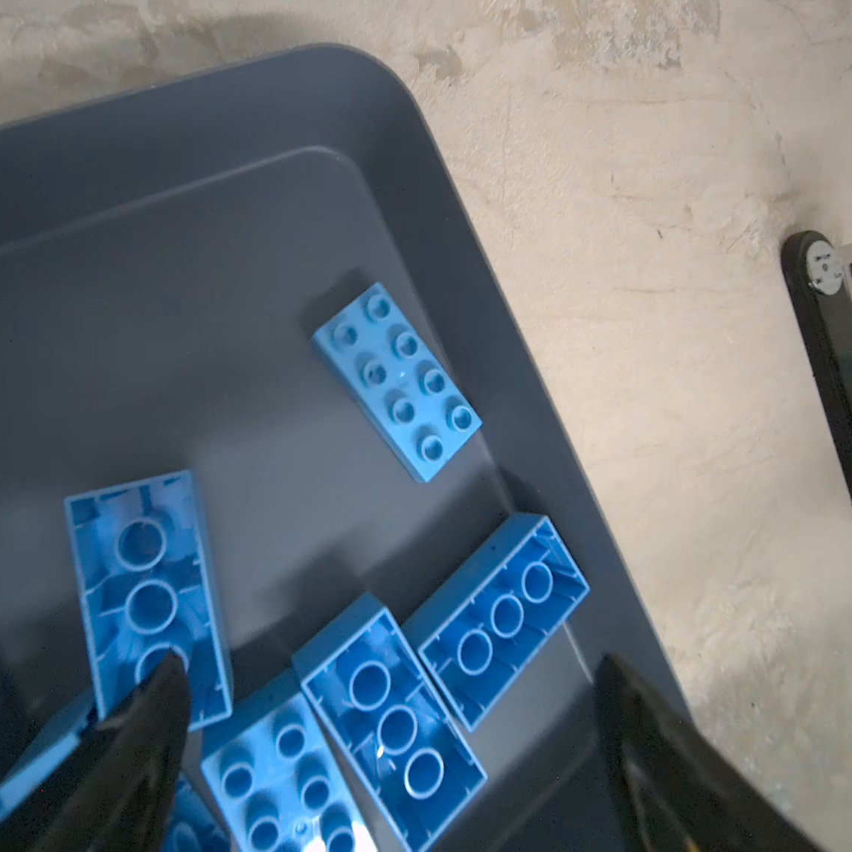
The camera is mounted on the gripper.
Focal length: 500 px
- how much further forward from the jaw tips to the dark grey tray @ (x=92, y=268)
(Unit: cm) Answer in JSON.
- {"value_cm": 10.1}
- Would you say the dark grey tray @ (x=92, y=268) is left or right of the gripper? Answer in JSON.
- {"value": "left"}
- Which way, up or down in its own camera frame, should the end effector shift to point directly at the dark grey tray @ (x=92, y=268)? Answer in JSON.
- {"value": "up"}
